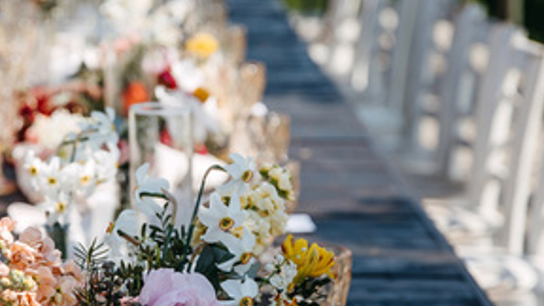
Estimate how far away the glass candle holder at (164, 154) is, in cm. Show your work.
Endpoints: (178, 105), (179, 222)
Actual size ≈ 18.0 cm
Size in the image = √((179 - 178)² + (222 - 105)²) = 117 px
Focal length ≈ 1520 px
Depth = focal length × actual size / size in the image = 1520 × 18.0 / 117 = 233.8 cm
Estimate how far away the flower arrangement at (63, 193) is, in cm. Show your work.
Endpoints: (67, 113), (67, 256)
Actual size ≈ 19.8 cm
Size in the image = 256 - 113 = 143 px
Depth = focal length × actual size / size in the image = 1520 × 19.8 / 143 = 210.5 cm
